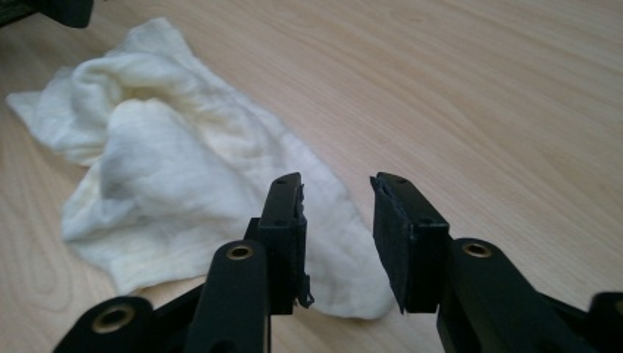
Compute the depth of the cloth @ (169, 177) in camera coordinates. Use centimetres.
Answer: 15.5 cm
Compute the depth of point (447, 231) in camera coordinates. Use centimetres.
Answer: 6.9 cm
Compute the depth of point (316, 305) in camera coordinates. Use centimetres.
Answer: 14.4 cm
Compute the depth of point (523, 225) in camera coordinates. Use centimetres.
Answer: 16.2 cm
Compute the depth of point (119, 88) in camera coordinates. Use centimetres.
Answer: 17.9 cm
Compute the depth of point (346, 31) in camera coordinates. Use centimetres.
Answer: 25.9 cm
